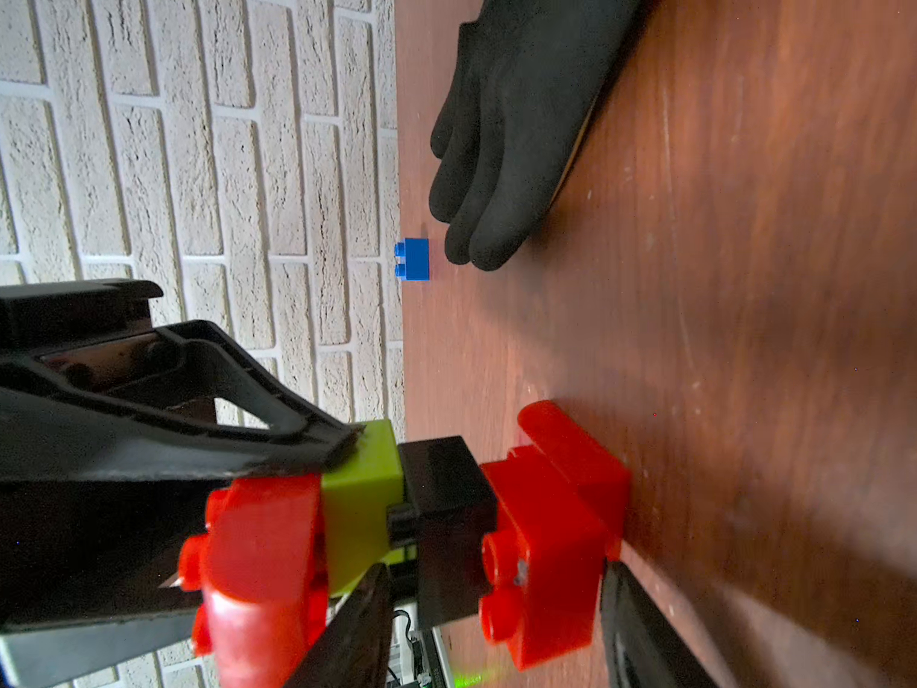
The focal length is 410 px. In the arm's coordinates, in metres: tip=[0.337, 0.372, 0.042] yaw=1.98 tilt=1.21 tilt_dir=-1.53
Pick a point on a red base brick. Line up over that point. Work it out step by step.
Red base brick: pixel (544, 564)
Spot straight below the gripper: (504, 586)
Error right in the image ~ 0.009 m
Error up in the image ~ 0.009 m
Image right, in the arm's axes = (cos(yaw), sin(yaw)) = (cos(1.98), sin(1.98)) = (-0.398, 0.917)
Image up, in the arm's axes = (-sin(yaw), cos(yaw)) = (-0.917, -0.398)
Move = error right * image right + error up * image up = 0.009 * (-0.398, 0.917) + 0.009 * (-0.917, -0.398) = (-0.012, 0.005) m
Target = tip + move = (0.337, 0.372) + (-0.012, 0.005) = (0.325, 0.377) m
Distance to move = sqrt((-0.012)**2 + 0.005**2) = 0.013 m
Already lined up (within 0.02 m)? 0.013 < 0.02, so yes
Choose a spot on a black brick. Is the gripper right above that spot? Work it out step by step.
Black brick: pixel (444, 495)
Spot straight below the gripper: (504, 586)
Error right in the image ~ -0.013 m
Error up in the image ~ 0.017 m
Image right, in the arm's axes = (cos(yaw), sin(yaw)) = (cos(1.98), sin(1.98)) = (-0.398, 0.917)
Image up, in the arm's axes = (-sin(yaw), cos(yaw)) = (-0.917, -0.398)
Move = error right * image right + error up * image up = -0.013 * (-0.398, 0.917) + 0.017 * (-0.917, -0.398) = (-0.010, -0.019) m
Target = tip + move = (0.337, 0.372) + (-0.010, -0.019) = (0.327, 0.353) m
Distance to move = sqrt((-0.010)**2 + (-0.019)**2) = 0.021 m
Lined up (within 0.02 m)? 0.021 >= 0.02, so no
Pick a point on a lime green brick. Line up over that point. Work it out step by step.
Lime green brick: pixel (362, 495)
Spot straight below the gripper: (504, 586)
Error right in the image ~ -0.028 m
Error up in the image ~ 0.014 m
Image right, in the arm's axes = (cos(yaw), sin(yaw)) = (cos(1.98), sin(1.98)) = (-0.398, 0.917)
Image up, in the arm's axes = (-sin(yaw), cos(yaw)) = (-0.917, -0.398)
Move = error right * image right + error up * image up = -0.028 * (-0.398, 0.917) + 0.014 * (-0.917, -0.398) = (-0.002, -0.031) m
Target = tip + move = (0.337, 0.372) + (-0.002, -0.031) = (0.335, 0.341) m
Distance to move = sqrt((-0.002)**2 + (-0.031)**2) = 0.031 m
Already lined up (within 0.02 m)? 0.031 >= 0.02, so no
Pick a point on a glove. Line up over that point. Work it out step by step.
Glove: pixel (519, 125)
Spot straight below the gripper: (504, 586)
Error right in the image ~ -0.021 m (as if seen from straight overhead; perspective puts the point's pixel right of the landing spot)
Error up in the image ~ 0.105 m
Image right, in the arm's axes = (cos(yaw), sin(yaw)) = (cos(1.98), sin(1.98)) = (-0.398, 0.917)
Image up, in the arm's axes = (-sin(yaw), cos(yaw)) = (-0.917, -0.398)
Move = error right * image right + error up * image up = -0.021 * (-0.398, 0.917) + 0.105 * (-0.917, -0.398) = (-0.088, -0.061) m
Target = tip + move = (0.337, 0.372) + (-0.088, -0.061) = (0.249, 0.311) m
Distance to move = sqrt((-0.088)**2 + (-0.061)**2) = 0.107 m
Already lined up (within 0.02 m)? 0.107 >= 0.02, so no
